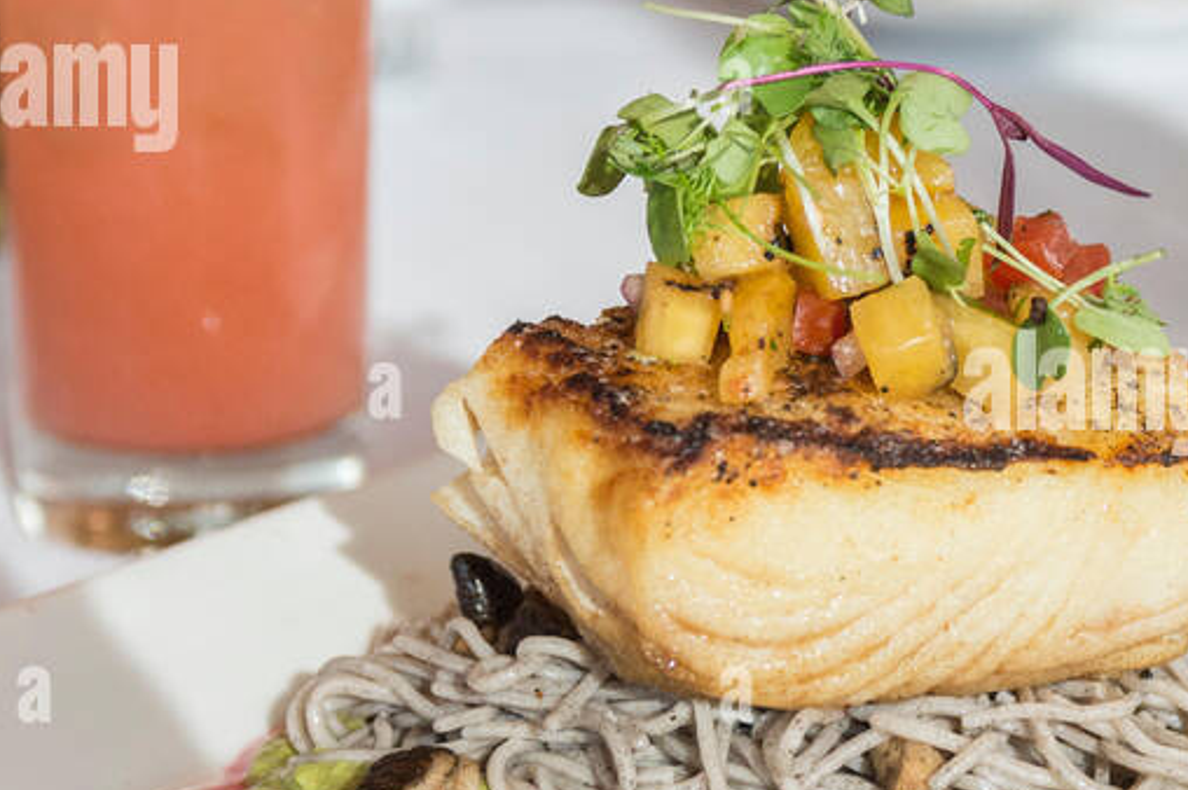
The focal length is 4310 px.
What is the depth value of the microgreen garnish near (850,143)?
(A) 0.398 m
(B) 0.607 m
(B) 0.607 m
